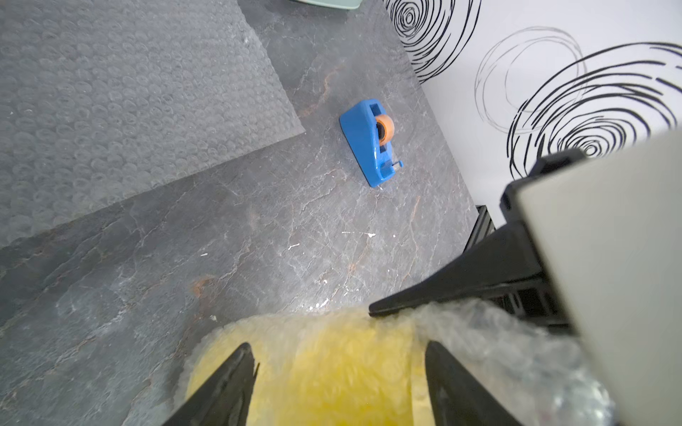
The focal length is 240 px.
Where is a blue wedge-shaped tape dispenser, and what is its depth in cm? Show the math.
Position in the image: (369, 144)
Opposite edges: (352, 151), (393, 132)
Apparent size = √((393 − 352)² + (151 − 132)²) = 45 px
Actual size ≈ 6.7 cm
Distance from the camera = focal length × actual size / apparent size = 240 × 6.7 / 45 = 35.7 cm
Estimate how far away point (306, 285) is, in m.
0.272
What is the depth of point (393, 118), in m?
0.474
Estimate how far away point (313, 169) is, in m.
0.315
